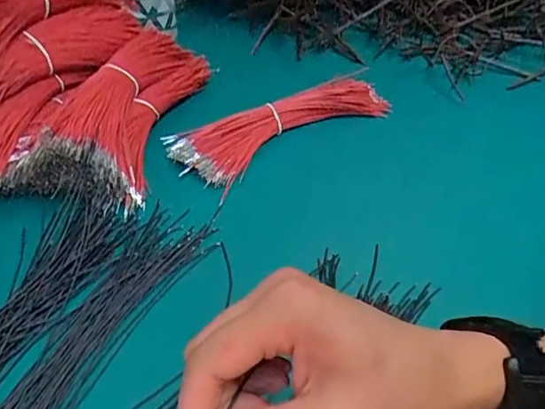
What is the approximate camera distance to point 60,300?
0.370 metres

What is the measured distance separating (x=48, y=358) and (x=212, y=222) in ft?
0.518

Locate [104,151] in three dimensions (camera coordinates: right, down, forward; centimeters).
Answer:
(-13.3, -4.2, 41.2)

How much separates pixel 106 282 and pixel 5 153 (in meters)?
0.146

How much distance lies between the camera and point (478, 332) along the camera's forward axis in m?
0.258

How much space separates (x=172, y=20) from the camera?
624 millimetres

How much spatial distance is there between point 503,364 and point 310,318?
0.100 metres

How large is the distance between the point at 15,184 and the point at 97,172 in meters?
0.077

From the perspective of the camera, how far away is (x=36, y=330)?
35.3cm

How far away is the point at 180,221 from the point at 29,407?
173 mm

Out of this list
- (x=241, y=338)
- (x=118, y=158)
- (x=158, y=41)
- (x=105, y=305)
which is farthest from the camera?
(x=158, y=41)

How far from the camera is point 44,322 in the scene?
0.358m

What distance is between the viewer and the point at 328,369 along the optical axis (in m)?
0.202

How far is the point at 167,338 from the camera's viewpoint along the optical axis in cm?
36.0

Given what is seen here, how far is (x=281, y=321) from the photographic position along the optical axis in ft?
0.673

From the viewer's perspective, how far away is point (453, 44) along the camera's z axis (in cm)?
62.8

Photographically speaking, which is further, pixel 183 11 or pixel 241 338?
pixel 183 11

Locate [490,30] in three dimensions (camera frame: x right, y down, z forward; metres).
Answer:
(0.274, -0.218, 0.654)

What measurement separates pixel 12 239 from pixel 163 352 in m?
0.151

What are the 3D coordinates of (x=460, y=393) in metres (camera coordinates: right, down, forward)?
(0.079, 0.079, 0.219)

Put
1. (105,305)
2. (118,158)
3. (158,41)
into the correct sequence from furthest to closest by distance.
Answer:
(158,41) → (118,158) → (105,305)

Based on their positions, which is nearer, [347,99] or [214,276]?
[214,276]
